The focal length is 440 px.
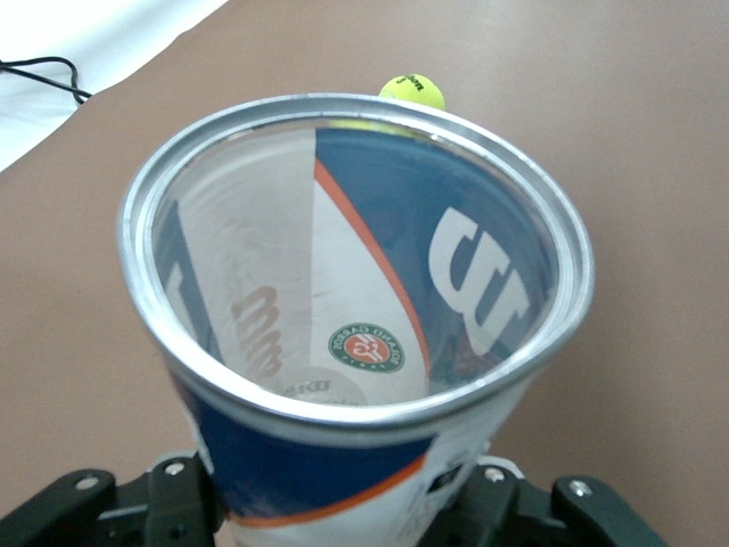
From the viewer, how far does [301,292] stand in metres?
0.171

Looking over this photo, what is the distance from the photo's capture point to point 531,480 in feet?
0.804

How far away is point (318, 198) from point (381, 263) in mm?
33

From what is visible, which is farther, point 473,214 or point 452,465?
point 473,214

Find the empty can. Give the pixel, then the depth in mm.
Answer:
[365, 343], 186 mm

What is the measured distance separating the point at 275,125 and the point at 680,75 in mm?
589

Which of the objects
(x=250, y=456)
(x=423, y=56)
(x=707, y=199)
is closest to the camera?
(x=250, y=456)

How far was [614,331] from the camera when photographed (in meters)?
0.304

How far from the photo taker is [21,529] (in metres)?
0.090

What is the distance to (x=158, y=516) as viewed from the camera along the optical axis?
8.8 cm

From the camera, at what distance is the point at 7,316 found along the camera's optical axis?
0.327 m

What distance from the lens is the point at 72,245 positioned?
1.220 feet

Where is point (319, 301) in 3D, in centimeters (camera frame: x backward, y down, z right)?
(-17.5, 0.9, -1.9)

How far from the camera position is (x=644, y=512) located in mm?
233

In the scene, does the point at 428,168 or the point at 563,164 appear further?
the point at 563,164

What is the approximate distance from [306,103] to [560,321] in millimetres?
96

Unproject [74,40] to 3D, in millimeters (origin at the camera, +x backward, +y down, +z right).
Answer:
(-635, -345, -425)

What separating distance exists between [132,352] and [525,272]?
279 millimetres
